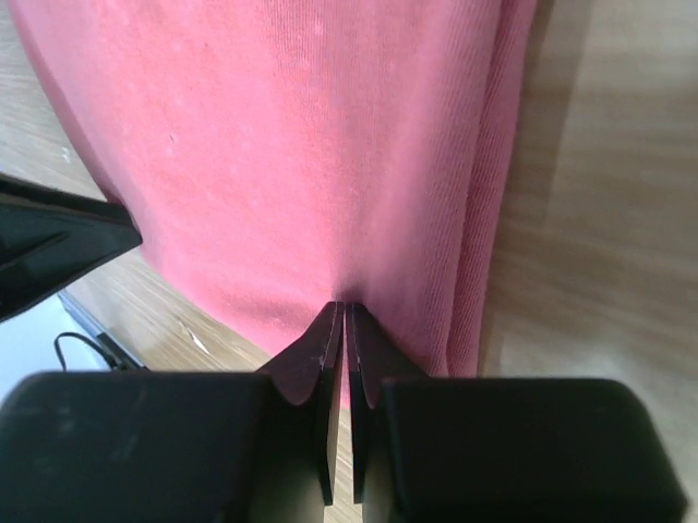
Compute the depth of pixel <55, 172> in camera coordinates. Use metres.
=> 0.359 metres.
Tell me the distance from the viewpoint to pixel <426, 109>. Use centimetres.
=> 9.2 centimetres.
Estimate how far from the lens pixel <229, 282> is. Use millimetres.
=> 207 millimetres.
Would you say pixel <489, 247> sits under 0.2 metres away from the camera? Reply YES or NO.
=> YES.
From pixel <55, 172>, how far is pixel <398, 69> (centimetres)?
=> 37.3 centimetres.
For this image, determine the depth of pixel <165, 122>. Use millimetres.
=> 180 millimetres.
